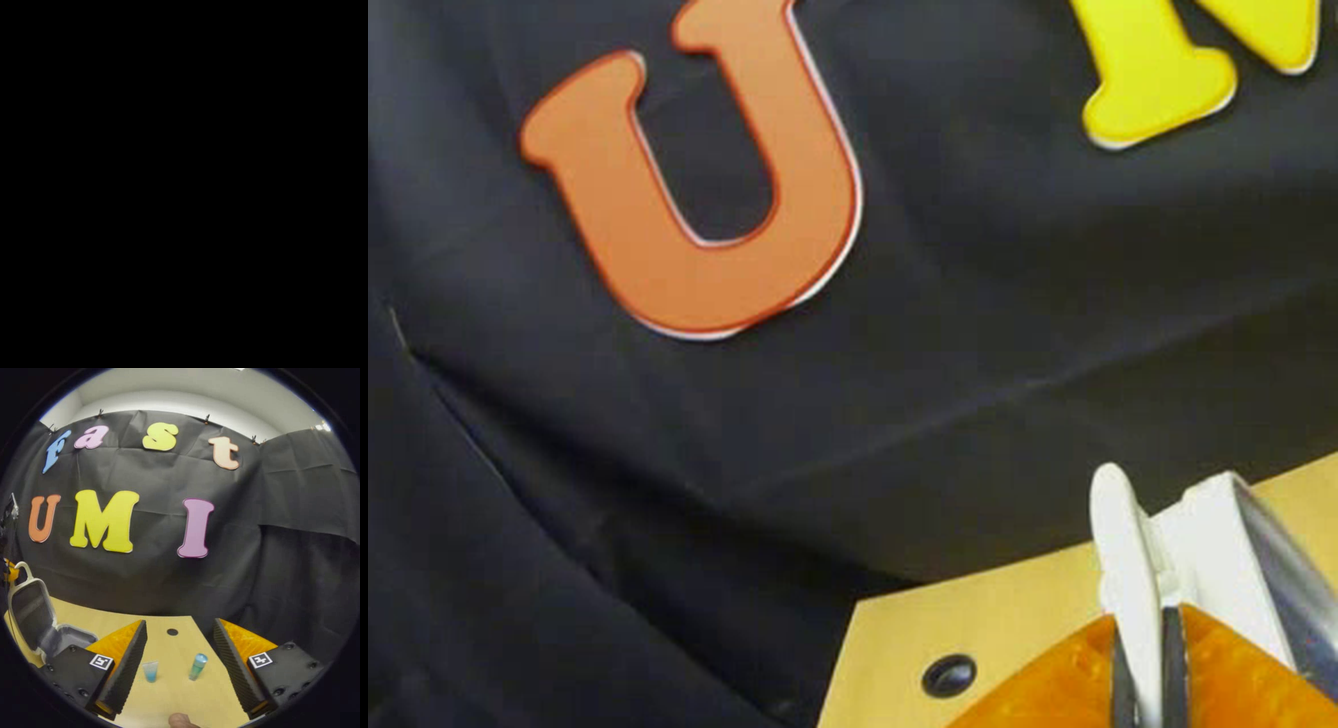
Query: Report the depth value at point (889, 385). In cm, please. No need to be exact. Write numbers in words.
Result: Fifty-five centimetres.
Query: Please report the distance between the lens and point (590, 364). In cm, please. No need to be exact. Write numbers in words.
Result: Sixty-three centimetres.
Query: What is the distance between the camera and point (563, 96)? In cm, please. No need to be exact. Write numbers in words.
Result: Fifty-four centimetres.
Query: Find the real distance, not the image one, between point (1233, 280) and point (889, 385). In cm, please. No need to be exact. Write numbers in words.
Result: Twenty-seven centimetres.
